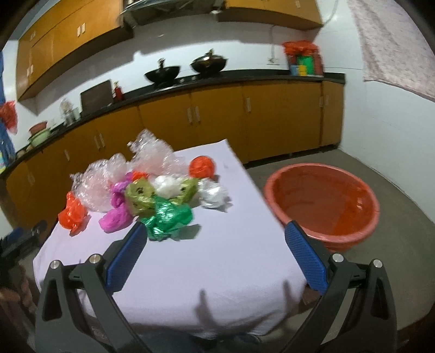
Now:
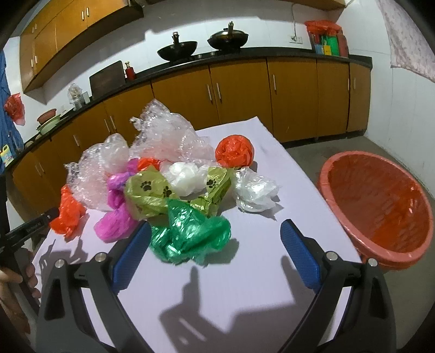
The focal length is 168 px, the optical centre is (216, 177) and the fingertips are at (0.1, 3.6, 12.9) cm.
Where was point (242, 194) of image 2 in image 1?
[203, 196]
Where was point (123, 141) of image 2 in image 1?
[123, 159]
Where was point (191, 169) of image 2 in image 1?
[170, 180]
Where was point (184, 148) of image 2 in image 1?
[165, 166]
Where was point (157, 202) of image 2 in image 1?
[147, 200]
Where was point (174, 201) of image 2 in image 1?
[158, 198]
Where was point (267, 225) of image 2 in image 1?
[221, 216]
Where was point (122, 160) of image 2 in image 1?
[122, 172]
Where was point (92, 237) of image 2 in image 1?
[95, 231]
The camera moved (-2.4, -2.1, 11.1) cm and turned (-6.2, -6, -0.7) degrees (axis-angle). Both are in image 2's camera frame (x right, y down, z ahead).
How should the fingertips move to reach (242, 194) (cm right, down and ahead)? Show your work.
Same point in image 1: (203, 196)
Lens distortion: too large to triangulate
Depth ≈ 21.2 cm
Right of the camera ≈ 3.4 cm
Down from the camera ≈ 2.3 cm
Offset = (right, down, depth) − fingertips = (3.4, 2.3, 21.2) − (0.1, 3.6, 12.9) = (3.3, -1.3, 8.3) cm
Would closing now pinch that exact spot? no
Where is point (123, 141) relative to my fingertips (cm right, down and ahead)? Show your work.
Same point in image 1: (123, 159)
Lens distortion: too large to triangulate
Depth ≈ 22.1 cm
Right of the camera ≈ -14.2 cm
Down from the camera ≈ -5.4 cm
Offset = (right, down, depth) − fingertips = (-14.2, -5.4, 22.1) − (0.1, 3.6, 12.9) = (-14.3, -9.0, 9.2) cm
Would closing now pinch that exact spot? no
